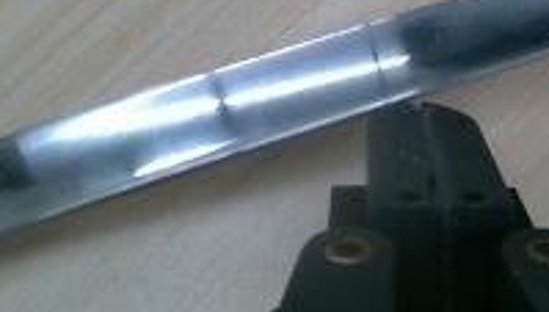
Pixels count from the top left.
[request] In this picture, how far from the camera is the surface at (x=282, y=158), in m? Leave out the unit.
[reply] 0.11
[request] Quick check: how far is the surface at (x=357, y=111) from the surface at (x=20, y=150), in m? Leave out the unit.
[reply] 0.06
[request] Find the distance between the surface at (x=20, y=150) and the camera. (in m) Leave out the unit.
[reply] 0.11
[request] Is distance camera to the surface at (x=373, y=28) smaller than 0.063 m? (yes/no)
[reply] No
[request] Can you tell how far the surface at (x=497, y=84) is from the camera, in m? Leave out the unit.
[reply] 0.12
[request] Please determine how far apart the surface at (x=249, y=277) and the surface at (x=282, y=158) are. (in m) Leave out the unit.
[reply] 0.02
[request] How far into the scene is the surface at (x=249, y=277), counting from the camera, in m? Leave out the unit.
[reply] 0.11
